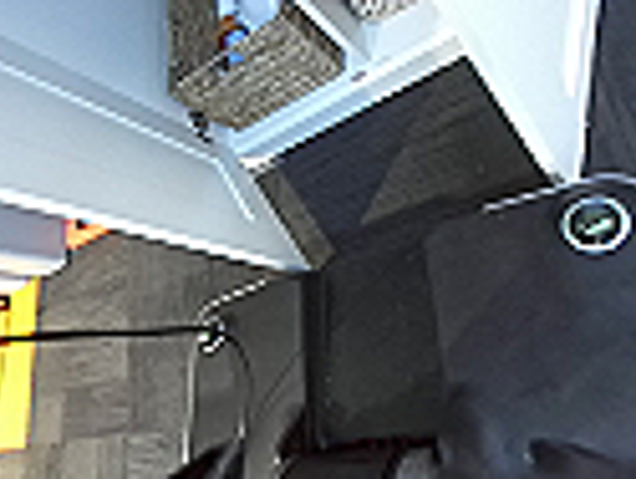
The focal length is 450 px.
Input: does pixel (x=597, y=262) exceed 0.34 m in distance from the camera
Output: yep
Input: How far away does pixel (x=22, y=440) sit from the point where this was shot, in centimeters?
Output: Roughly 143.3 cm.
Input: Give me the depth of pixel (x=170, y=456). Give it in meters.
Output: It's roughly 1.008 m from the lens.
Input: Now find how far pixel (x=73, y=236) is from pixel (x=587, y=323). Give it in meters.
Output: That's roughly 1.534 m.
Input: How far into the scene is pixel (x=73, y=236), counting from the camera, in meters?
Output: Roughly 1.501 m from the viewpoint.
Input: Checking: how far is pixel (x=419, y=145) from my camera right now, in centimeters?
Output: About 87.6 cm.
